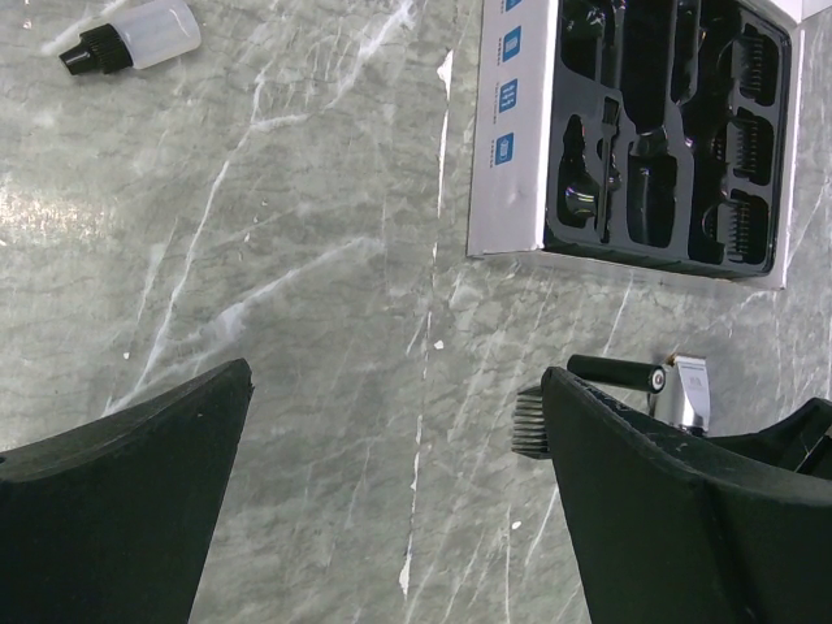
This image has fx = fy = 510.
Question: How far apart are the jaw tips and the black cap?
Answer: 178 millimeters

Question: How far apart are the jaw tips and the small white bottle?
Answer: 179 millimeters

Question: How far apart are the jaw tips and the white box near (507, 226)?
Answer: 154 millimeters

